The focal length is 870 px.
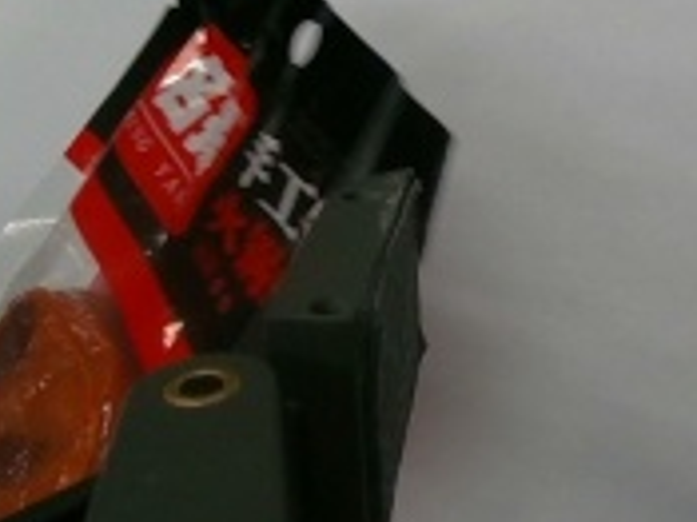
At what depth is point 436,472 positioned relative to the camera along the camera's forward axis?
0.157 m

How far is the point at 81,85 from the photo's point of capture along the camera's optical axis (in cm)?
30.1

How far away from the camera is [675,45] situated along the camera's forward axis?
0.605 ft

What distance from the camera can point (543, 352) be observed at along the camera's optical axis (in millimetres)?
159

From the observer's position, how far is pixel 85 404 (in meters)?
0.161

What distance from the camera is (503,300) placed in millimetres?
170

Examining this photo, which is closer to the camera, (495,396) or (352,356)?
(352,356)

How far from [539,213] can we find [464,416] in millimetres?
46

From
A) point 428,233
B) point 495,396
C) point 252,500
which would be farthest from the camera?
point 428,233

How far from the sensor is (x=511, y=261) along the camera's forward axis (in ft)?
0.573

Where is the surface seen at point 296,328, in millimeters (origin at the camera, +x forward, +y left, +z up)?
(75, 4, -6)

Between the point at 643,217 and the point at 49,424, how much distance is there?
114 millimetres

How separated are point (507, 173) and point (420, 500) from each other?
0.073 m

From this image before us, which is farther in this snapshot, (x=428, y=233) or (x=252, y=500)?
(x=428, y=233)

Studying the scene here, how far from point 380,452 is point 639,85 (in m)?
0.135

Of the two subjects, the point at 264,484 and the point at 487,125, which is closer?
the point at 264,484

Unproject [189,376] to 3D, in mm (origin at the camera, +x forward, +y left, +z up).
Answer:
(75, 12, -9)

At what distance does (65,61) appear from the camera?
1.040 ft

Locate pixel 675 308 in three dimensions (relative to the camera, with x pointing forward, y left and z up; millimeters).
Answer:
(150, -59, -9)

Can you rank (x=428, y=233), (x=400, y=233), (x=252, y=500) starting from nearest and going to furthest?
1. (x=252, y=500)
2. (x=400, y=233)
3. (x=428, y=233)

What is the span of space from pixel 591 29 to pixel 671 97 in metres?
0.034

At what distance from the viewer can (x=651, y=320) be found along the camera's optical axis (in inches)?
5.94

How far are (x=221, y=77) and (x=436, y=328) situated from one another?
6.3cm
